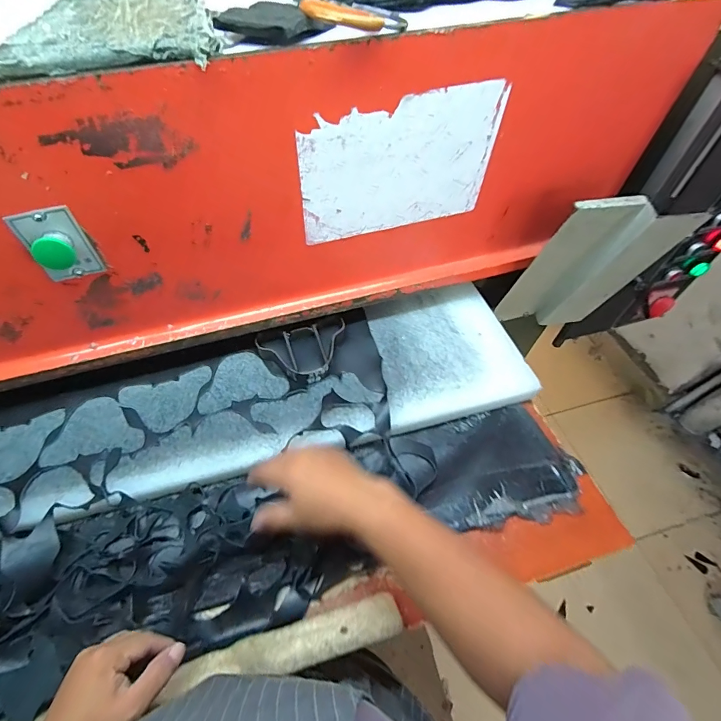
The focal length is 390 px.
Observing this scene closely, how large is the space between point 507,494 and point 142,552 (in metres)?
0.468

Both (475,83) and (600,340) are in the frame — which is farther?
(600,340)

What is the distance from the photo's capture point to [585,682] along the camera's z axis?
0.908ft

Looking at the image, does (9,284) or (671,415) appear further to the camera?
(671,415)

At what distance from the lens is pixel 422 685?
1.118 metres

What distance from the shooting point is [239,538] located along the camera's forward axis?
1.580 ft

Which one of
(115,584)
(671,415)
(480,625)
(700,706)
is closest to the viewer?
(480,625)

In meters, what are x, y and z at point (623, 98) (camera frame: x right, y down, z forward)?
(0.321, -0.326, 0.495)

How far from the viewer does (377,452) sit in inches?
23.07

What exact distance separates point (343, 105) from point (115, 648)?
1.845ft

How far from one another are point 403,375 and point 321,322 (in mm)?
154

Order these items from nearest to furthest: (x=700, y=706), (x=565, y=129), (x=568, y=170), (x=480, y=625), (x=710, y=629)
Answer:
(x=480, y=625) → (x=565, y=129) → (x=568, y=170) → (x=700, y=706) → (x=710, y=629)

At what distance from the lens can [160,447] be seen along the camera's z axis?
530mm

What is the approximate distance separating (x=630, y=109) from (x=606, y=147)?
48mm

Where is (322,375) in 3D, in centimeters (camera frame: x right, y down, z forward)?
(-6.1, 2.0, 60.3)

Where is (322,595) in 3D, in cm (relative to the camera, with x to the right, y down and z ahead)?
(-4.7, 26.7, 46.9)

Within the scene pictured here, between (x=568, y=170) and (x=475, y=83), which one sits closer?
(x=475, y=83)

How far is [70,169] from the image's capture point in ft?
1.138

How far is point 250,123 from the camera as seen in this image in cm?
37.1

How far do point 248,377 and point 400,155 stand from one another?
377 mm

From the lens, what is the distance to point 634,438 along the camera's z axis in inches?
67.45

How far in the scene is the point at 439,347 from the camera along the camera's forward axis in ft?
2.142

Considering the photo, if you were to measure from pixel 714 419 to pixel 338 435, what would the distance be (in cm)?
177.6
